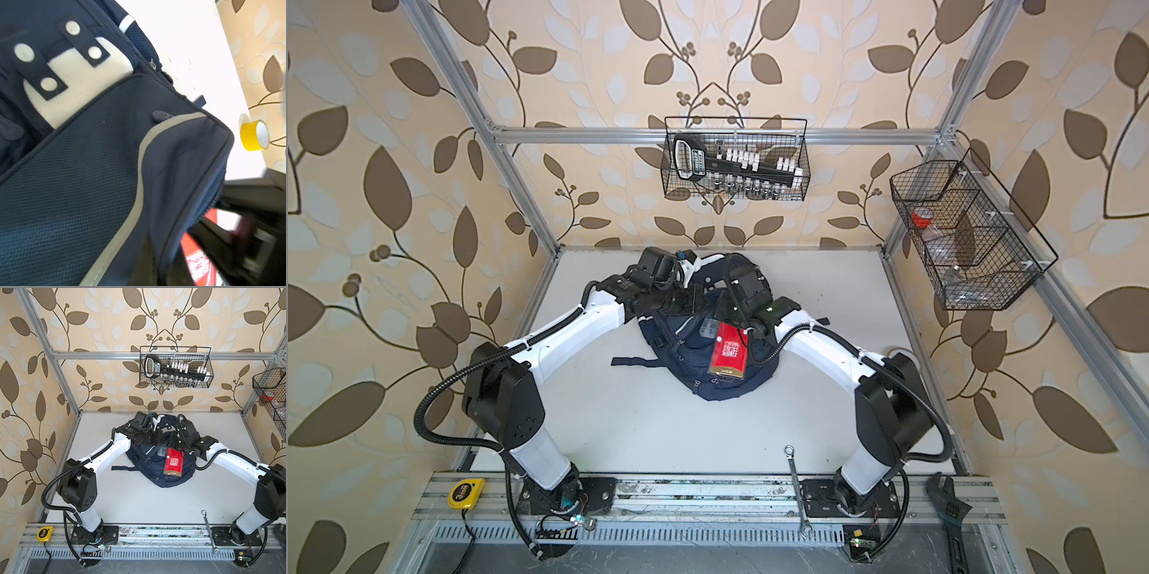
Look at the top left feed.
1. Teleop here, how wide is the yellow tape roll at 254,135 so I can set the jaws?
9.1 cm
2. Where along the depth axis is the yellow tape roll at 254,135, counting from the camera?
47.9 cm
